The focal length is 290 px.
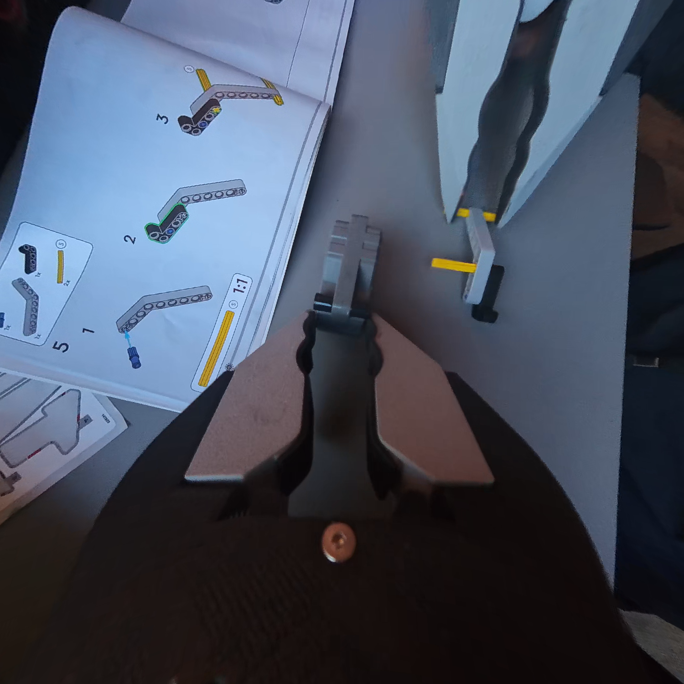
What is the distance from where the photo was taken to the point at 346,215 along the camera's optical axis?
17.2cm

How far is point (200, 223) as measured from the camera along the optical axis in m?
0.148

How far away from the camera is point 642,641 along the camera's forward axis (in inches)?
33.86

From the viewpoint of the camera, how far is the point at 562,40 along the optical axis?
121mm

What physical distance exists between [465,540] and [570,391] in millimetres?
171

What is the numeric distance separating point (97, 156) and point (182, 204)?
4.4 centimetres

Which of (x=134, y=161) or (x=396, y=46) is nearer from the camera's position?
(x=134, y=161)

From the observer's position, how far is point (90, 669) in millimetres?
38

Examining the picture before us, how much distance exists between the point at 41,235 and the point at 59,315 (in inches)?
1.63

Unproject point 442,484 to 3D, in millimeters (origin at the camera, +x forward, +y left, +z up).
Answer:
(63, -22, -31)

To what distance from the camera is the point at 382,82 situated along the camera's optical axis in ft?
0.634

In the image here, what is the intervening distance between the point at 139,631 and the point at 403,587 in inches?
1.52

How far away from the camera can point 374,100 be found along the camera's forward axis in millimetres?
190

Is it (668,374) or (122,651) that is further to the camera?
(668,374)

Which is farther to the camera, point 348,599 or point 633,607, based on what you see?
point 633,607

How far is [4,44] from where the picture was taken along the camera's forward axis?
0.133 meters

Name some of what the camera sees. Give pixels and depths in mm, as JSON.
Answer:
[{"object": "grey beam", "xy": [481, 266], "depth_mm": 157}, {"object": "open booklet", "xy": [148, 222], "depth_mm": 146}, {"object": "loose sheet", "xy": [48, 433], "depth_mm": 128}, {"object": "grey table", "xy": [555, 370], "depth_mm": 176}, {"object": "grey block", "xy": [350, 274], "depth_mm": 123}]

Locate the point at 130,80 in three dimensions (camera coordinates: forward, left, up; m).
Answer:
(0.139, 0.102, 0.127)
